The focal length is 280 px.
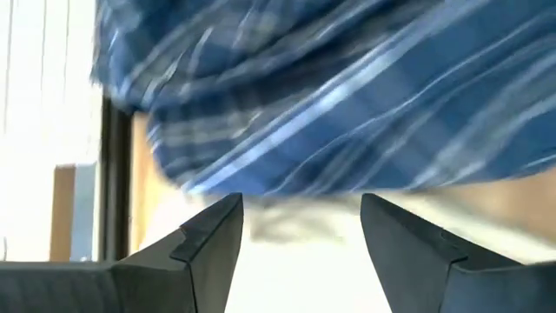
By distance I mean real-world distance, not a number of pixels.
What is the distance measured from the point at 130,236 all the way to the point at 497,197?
1.076ft

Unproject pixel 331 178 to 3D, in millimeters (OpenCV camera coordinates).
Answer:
(37, 14, 202)

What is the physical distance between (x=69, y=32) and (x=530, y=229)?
0.398 m

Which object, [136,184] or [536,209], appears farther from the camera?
[136,184]

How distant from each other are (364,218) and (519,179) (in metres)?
0.174

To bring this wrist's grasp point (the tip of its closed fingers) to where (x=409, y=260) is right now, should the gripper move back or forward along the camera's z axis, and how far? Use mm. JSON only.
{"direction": "back", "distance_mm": 35}

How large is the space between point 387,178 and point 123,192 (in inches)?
9.98

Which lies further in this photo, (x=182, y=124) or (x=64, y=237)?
(x=64, y=237)

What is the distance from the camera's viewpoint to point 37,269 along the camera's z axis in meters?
0.034

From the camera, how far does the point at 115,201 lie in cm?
28.5

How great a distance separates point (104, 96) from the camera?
27.9cm

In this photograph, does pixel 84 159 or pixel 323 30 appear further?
pixel 84 159

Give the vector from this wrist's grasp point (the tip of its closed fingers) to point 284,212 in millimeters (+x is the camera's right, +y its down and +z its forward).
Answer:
(-6, 27, 131)

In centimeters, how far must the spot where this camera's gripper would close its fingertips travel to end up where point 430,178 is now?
12.4

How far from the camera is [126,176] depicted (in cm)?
28.8

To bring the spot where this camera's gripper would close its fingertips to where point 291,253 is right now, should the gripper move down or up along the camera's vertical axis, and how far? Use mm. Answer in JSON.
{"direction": "down", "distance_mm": 62}

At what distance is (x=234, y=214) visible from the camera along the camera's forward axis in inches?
3.53

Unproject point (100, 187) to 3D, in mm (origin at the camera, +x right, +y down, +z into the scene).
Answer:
(-186, 29, 288)

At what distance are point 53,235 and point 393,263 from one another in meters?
0.378

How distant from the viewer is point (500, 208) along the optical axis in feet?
0.675

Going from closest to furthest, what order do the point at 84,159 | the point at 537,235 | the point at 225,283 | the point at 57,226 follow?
the point at 225,283 < the point at 537,235 < the point at 84,159 < the point at 57,226

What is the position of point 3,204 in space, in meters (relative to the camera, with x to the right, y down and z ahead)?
(-0.328, 0.055, 0.331)

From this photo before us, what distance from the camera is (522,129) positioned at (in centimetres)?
17.6

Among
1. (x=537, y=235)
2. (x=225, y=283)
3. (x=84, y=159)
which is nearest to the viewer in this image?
(x=225, y=283)

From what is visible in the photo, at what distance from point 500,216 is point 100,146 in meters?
0.354

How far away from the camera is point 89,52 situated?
261 mm

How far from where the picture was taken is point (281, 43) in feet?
0.701
